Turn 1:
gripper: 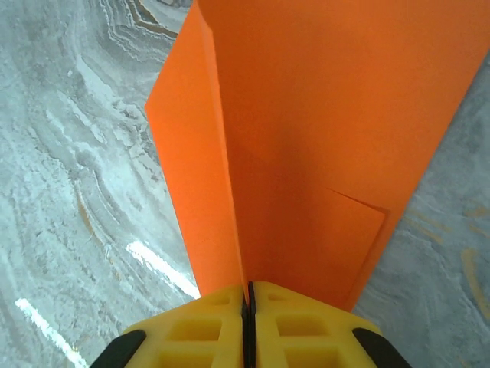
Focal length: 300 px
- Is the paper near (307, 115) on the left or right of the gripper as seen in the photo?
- Looks like right.
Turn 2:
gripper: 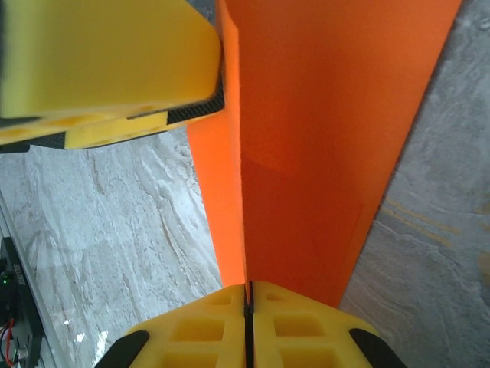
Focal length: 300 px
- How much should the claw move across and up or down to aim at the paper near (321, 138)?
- Correction is 2.2 cm to the right and 4.6 cm up.
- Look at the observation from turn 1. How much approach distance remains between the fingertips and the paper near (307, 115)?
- About 2.4 cm.
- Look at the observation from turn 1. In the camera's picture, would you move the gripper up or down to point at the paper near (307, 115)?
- In the picture, up.
